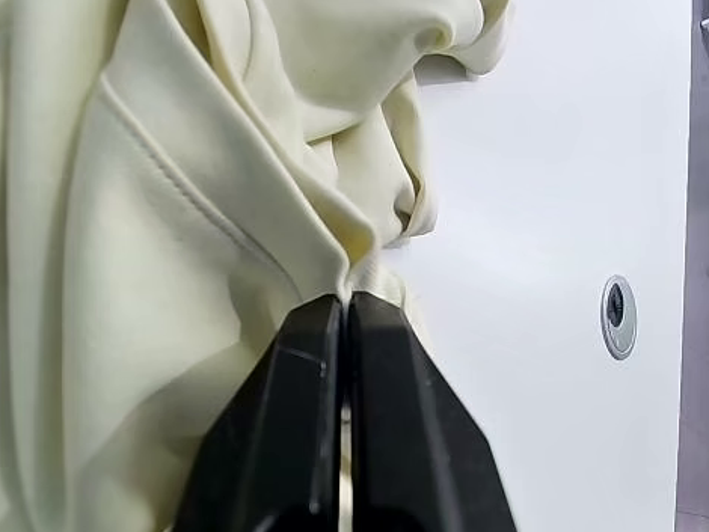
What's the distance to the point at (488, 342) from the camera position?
Looks like 0.210m.
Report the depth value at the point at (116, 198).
Approximately 0.091m.
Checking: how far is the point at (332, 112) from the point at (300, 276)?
approx 0.062m
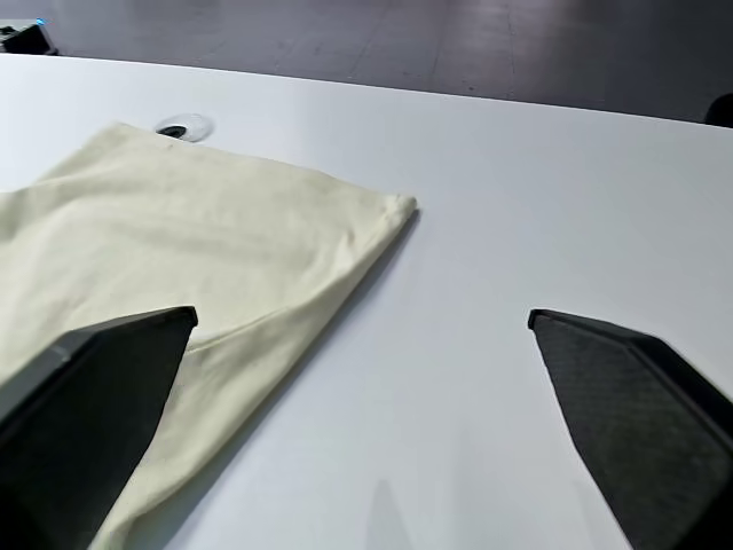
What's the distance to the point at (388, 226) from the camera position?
Looks like 0.264m.
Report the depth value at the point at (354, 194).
Approximately 0.289m.
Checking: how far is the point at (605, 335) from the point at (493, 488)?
approx 0.128m
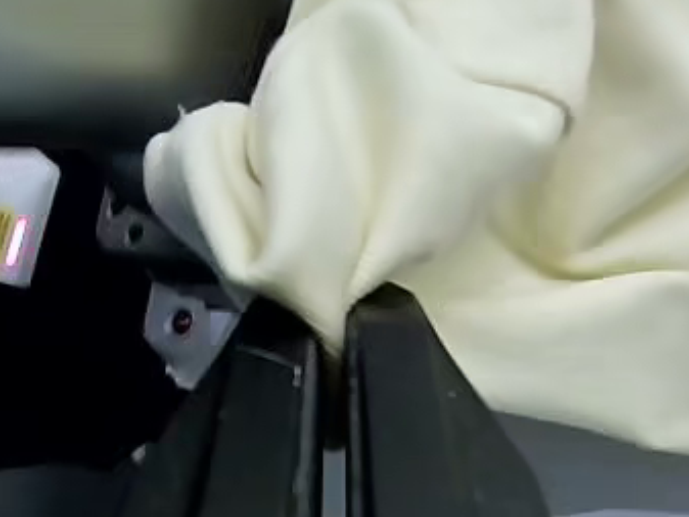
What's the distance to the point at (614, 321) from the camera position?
Looks like 0.116m.
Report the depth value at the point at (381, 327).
Approximately 0.073m.
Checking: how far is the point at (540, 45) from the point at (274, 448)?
approx 0.085m
